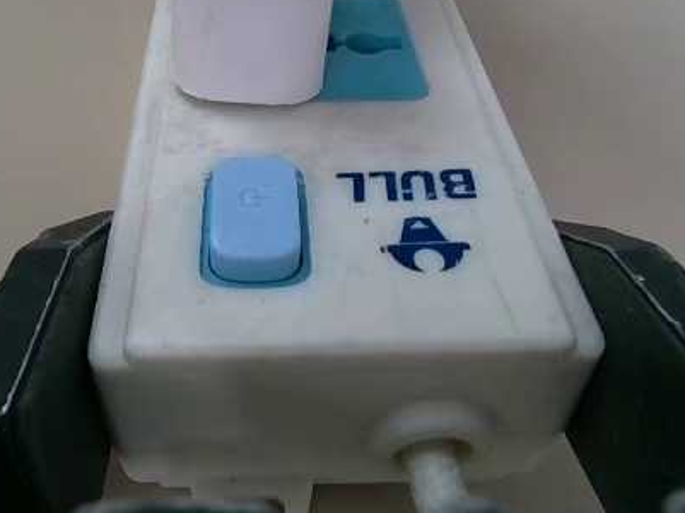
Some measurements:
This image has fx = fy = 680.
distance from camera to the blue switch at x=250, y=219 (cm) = 7.7
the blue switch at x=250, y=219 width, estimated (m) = 0.011
